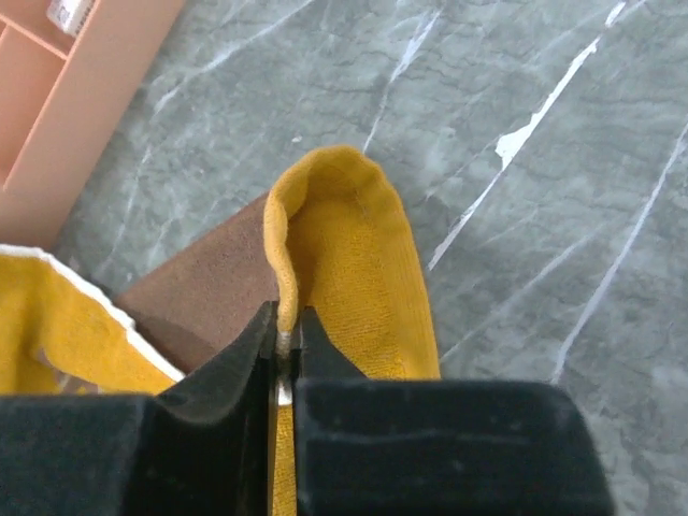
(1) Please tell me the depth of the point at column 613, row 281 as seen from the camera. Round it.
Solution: 15 centimetres
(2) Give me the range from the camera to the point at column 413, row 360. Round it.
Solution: 17 centimetres
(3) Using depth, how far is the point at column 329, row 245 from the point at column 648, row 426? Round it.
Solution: 11 centimetres
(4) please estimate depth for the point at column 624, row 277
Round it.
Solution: 15 centimetres
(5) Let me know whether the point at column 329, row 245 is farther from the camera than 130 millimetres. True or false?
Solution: True
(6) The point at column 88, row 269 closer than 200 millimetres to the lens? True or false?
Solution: False
